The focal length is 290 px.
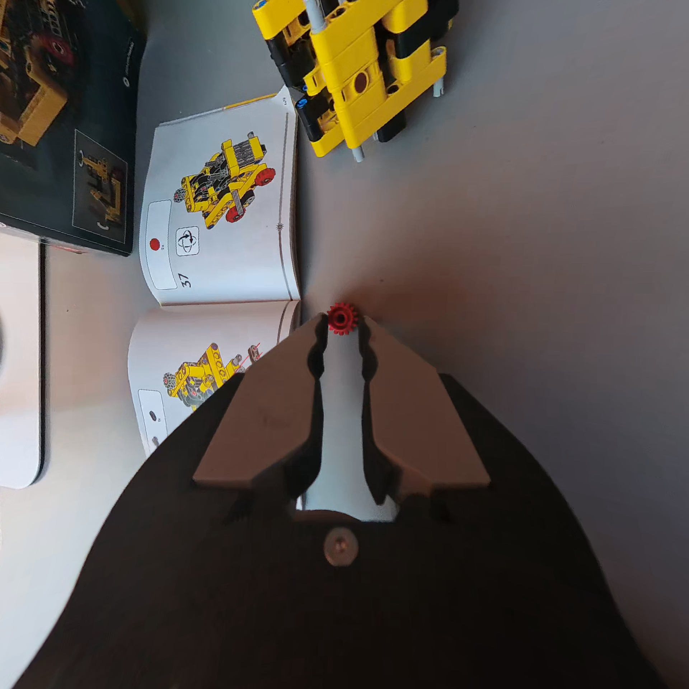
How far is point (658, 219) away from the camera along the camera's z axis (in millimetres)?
120

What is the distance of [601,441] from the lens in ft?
0.416

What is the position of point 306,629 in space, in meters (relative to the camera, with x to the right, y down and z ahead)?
(-0.005, 0.041, 0.041)

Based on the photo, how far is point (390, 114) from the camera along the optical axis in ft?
0.417

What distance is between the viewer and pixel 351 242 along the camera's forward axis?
6.17 inches

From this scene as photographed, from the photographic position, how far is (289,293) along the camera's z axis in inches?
6.45

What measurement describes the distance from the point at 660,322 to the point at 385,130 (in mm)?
146

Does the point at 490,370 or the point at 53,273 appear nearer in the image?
the point at 490,370

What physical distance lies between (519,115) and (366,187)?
0.075 metres

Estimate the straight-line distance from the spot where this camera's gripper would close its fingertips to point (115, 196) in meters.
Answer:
0.169

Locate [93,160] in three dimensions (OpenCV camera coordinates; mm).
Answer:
(-147, -108, 169)

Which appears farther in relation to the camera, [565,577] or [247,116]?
[247,116]

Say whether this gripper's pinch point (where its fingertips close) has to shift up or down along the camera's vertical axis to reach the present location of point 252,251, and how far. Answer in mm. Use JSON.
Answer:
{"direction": "up", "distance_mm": 36}

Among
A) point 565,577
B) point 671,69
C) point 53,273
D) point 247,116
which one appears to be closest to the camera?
point 565,577

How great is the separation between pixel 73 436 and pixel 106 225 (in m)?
0.158

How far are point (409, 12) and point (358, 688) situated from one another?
0.178 metres

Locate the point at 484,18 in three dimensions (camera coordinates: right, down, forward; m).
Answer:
(0.066, -0.154, 0.136)

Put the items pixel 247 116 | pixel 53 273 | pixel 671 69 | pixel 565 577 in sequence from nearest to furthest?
pixel 565 577 → pixel 671 69 → pixel 247 116 → pixel 53 273

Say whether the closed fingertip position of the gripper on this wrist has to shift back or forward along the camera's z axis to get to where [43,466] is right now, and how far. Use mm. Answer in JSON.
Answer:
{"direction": "forward", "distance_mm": 75}

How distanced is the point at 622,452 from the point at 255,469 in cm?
15.3

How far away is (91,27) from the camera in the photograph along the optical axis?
0.161m

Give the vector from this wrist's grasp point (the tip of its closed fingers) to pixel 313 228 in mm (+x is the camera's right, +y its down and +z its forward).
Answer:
(-17, -50, 10)

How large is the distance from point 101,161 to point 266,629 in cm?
24.2

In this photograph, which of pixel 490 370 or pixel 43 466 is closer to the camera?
pixel 490 370

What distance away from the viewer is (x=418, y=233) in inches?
5.78

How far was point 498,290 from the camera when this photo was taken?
0.137 meters

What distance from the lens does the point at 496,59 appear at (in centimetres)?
13.5
